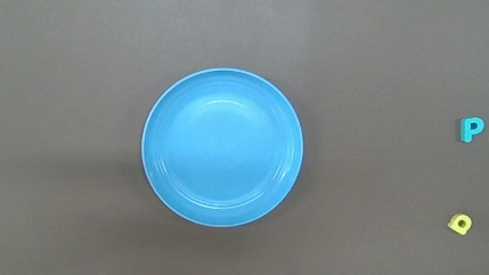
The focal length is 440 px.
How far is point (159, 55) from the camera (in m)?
0.546
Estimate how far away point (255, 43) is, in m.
0.546
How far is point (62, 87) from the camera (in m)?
0.550
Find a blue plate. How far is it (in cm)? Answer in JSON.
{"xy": [222, 147], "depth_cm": 55.9}
